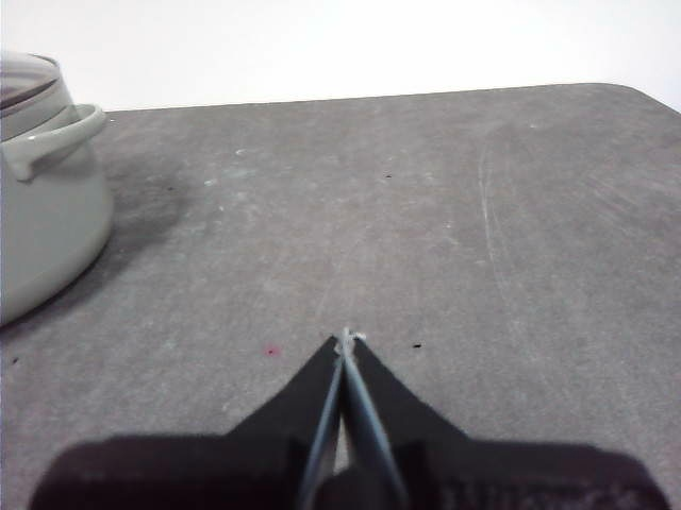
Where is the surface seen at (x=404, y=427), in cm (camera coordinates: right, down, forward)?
(1.0, 3.0, 8.2)

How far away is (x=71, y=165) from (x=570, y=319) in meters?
0.344

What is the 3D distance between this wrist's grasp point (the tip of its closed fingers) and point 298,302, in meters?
0.203

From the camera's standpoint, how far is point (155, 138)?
0.625 m

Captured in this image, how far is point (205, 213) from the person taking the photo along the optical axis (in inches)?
17.67

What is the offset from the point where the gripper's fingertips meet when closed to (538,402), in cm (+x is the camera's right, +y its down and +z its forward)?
(10.1, 5.3, 12.1)

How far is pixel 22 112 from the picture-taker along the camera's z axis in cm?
29.0

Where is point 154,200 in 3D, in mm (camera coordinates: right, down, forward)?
(-192, -53, 475)

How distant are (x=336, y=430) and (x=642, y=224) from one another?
37.1 centimetres

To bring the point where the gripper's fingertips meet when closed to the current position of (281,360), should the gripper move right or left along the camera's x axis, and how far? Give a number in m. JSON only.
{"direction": "left", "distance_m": 0.041}

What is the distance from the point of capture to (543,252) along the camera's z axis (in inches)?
14.49

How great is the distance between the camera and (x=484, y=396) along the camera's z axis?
10.22 inches

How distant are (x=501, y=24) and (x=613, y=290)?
0.493m

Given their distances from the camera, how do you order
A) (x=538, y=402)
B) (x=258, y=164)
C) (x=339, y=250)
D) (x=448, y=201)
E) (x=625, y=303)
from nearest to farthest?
(x=538, y=402), (x=625, y=303), (x=339, y=250), (x=448, y=201), (x=258, y=164)

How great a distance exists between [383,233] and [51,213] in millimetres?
240

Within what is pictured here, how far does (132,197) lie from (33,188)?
187mm

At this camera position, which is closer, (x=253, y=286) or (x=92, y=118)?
(x=92, y=118)

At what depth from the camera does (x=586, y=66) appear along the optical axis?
71.1cm

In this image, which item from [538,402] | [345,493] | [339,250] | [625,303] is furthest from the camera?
[339,250]

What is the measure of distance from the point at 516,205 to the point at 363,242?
14.7 cm

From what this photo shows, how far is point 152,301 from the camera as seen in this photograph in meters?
0.343

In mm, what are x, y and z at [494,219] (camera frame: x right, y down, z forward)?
(125, -29, 412)

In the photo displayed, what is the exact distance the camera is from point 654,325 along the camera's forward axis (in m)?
0.297

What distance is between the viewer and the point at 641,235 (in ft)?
1.242

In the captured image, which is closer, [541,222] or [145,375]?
[145,375]

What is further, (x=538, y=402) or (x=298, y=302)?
(x=298, y=302)

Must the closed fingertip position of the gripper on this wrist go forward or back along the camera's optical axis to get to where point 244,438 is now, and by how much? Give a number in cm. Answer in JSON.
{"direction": "back", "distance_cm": 7.6}
